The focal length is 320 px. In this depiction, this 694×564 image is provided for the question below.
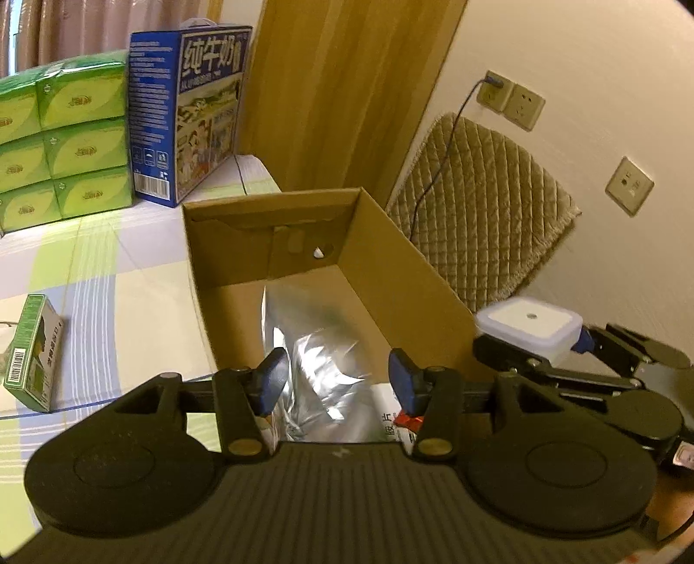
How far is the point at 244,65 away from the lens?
1.593 feet

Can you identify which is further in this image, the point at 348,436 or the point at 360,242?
the point at 360,242

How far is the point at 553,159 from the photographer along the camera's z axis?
1.794 feet

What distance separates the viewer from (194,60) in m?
0.334

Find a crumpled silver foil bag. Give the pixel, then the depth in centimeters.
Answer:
[321,347], 35.5 centimeters

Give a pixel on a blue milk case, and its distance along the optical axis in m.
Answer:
[191, 113], 0.394 m

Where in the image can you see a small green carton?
[35, 352]

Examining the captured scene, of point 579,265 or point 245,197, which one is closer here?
point 245,197

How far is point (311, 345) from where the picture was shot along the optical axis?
1.157 feet

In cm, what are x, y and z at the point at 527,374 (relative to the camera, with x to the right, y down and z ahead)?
(9.8, 5.1, 14.5)

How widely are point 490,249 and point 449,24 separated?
57.6 centimetres

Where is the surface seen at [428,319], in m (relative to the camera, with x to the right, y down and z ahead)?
(0.089, 0.044, 0.320)

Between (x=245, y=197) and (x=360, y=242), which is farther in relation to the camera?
(x=360, y=242)

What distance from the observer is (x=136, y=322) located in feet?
1.027

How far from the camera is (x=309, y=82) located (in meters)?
0.573

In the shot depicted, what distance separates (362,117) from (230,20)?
0.409 meters

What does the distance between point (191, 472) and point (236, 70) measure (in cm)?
59.3

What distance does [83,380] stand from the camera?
0.802ft

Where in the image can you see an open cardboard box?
(417, 278)

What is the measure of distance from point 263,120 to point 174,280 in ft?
1.272

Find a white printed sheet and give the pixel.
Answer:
(386, 397)

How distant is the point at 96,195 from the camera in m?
0.380
